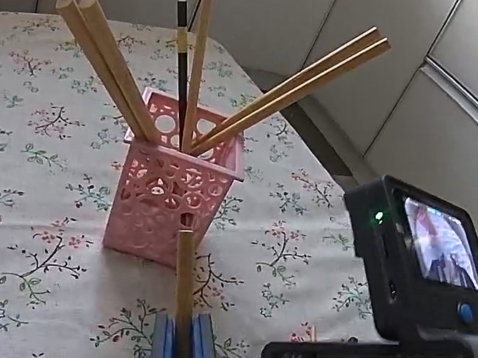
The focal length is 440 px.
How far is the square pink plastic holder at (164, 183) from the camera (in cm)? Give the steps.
Real size ≈ 6.9 cm
Edge pixels: (123, 165), (223, 199)
Size in the image = √((223 − 123)² + (199 − 165)²) = 106 px
Distance from the camera = focal length × real size ÷ size in the image = 440 × 6.9 ÷ 106 = 28.6 cm
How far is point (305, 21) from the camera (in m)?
1.17
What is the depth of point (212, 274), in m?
0.35
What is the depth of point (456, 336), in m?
0.14
